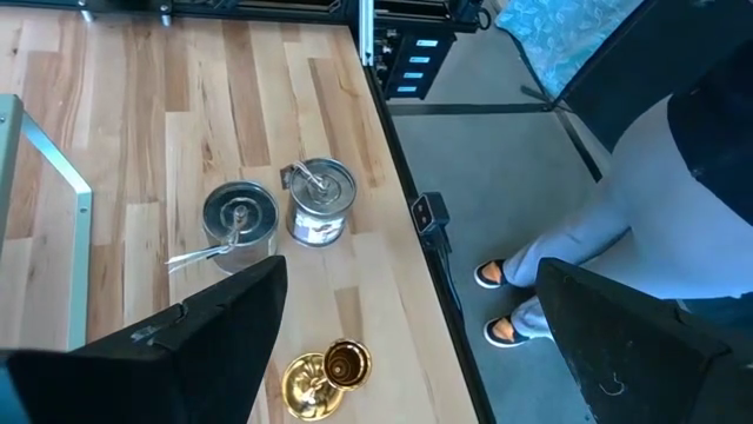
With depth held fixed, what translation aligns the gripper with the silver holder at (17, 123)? 318 mm to the left and 19 mm up
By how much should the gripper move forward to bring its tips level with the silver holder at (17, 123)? About 230 mm
